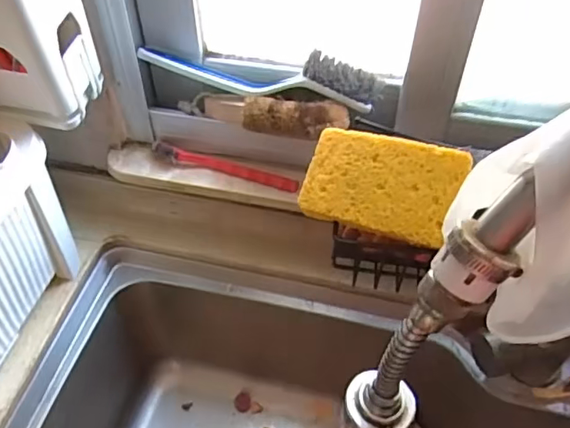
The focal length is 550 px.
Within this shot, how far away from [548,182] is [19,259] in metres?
0.444

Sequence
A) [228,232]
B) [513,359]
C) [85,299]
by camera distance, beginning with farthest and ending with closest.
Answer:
[228,232] > [85,299] > [513,359]

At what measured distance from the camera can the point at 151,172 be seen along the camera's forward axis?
595 millimetres

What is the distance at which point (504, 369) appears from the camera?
51.4cm

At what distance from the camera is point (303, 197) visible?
0.397 meters

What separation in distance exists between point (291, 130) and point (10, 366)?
36.0cm

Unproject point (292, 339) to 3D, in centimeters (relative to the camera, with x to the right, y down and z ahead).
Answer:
(1.3, 21.2, 92.6)

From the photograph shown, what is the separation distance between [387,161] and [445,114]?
140mm

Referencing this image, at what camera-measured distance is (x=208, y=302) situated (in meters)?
0.950

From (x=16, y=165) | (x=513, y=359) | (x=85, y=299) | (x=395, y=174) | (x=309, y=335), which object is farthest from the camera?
(x=309, y=335)

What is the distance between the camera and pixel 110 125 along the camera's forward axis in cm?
60.1

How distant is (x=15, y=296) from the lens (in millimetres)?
502

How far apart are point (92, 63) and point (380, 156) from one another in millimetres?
295

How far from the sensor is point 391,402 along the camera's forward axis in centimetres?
33.1

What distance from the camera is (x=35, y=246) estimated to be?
513mm

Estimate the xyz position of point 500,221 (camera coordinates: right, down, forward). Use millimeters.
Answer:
(94, 3, 245)

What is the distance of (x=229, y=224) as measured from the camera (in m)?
0.675

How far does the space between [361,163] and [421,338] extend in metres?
0.155

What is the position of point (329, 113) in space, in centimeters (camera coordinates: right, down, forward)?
(4.2, -9.5, 52.1)

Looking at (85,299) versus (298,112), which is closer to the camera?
(298,112)

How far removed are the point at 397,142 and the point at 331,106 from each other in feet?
0.465

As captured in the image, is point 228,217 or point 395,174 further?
point 228,217
